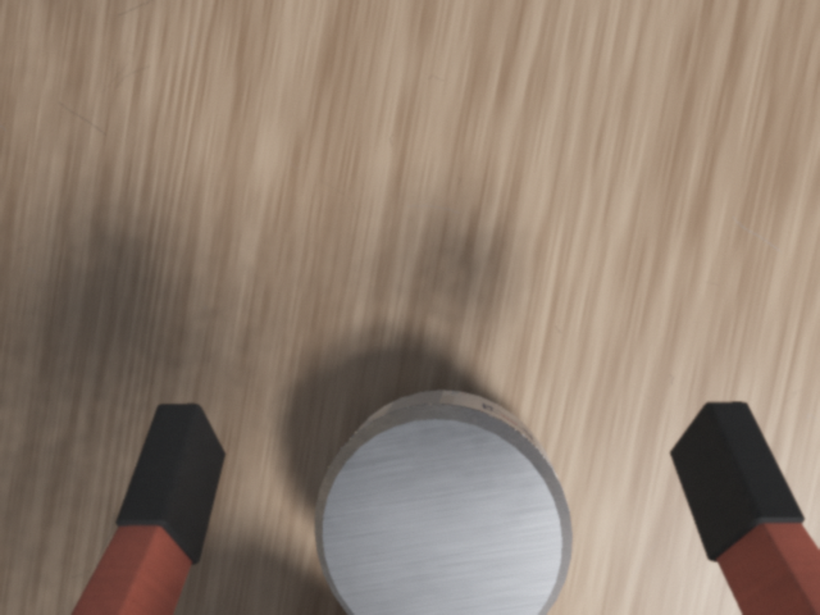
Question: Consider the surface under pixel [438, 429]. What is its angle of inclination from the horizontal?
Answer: ~0°

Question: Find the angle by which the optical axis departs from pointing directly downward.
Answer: ~7°

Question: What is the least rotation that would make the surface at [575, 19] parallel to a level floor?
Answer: ~0°

